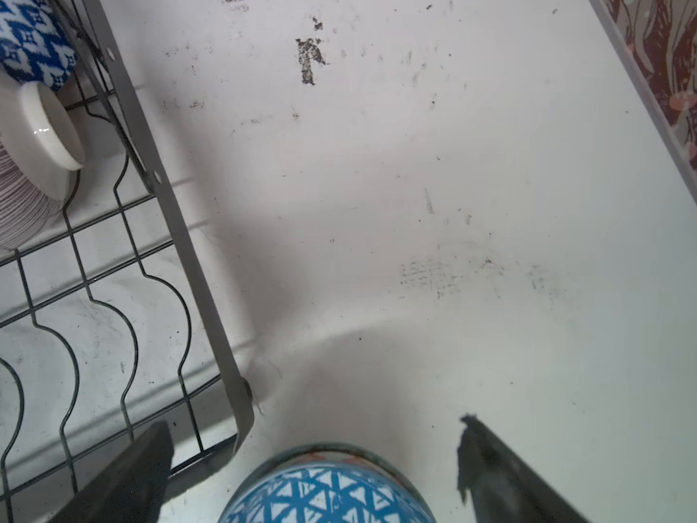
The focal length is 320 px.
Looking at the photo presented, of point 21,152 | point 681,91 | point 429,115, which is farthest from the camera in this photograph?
point 681,91

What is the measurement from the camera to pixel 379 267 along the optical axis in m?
0.25

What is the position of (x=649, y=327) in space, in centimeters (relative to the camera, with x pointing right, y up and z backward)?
(22.3, -4.6, -26.7)

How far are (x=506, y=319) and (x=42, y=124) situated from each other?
320 mm

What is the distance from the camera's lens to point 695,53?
337 mm

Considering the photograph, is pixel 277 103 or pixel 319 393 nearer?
pixel 319 393

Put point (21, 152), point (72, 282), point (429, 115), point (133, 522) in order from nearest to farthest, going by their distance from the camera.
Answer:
point (133, 522) < point (21, 152) < point (72, 282) < point (429, 115)

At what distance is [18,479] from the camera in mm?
184

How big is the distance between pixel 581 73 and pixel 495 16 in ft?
0.30

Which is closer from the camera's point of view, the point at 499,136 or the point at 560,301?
the point at 560,301

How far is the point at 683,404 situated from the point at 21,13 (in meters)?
0.52

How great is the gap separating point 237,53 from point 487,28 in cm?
23.4

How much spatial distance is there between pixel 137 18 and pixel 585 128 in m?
0.41

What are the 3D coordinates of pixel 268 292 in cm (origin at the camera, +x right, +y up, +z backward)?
(-6.0, -2.1, -23.3)

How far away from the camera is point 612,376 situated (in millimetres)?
255

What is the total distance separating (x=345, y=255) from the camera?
0.25m

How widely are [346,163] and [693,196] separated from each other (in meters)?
0.29

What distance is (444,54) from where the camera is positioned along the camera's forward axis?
0.986 ft

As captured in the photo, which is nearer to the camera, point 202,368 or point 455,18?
point 202,368

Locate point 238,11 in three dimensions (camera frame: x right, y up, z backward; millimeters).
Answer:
(-103, 216, -284)

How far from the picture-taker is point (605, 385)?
25.3cm

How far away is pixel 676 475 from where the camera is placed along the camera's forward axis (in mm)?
246

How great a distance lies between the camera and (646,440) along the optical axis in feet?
0.81
